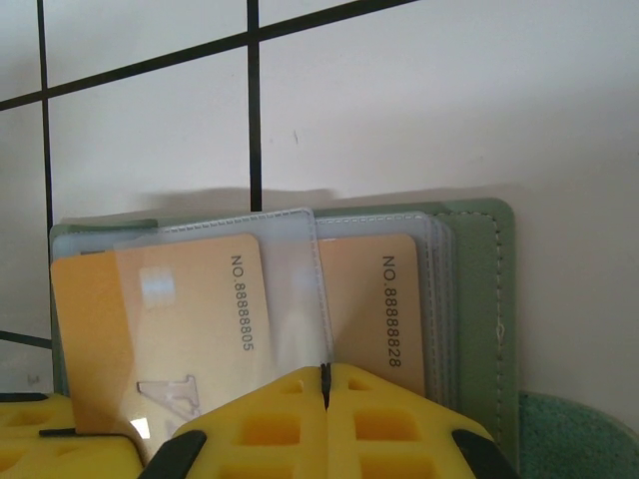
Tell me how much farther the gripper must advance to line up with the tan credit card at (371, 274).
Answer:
0.8 cm
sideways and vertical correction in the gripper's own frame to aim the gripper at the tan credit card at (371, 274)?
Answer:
right 1.0 cm, up 2.7 cm
